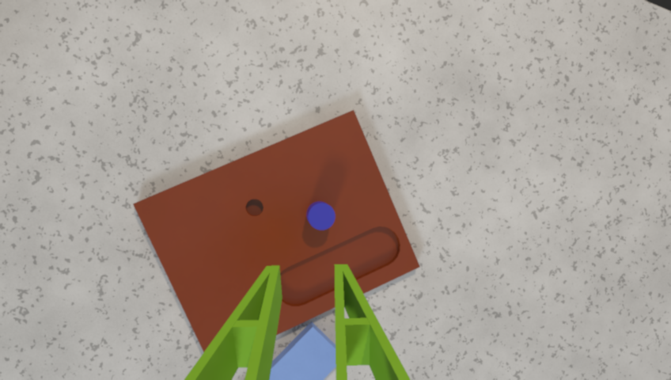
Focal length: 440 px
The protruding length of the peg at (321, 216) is 17 mm.
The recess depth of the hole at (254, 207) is 6 mm.
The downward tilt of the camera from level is 82 deg.
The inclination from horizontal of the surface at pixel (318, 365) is 0 deg.
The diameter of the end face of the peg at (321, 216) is 17 mm.
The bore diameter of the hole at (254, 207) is 12 mm.
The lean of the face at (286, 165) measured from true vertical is 90 deg.
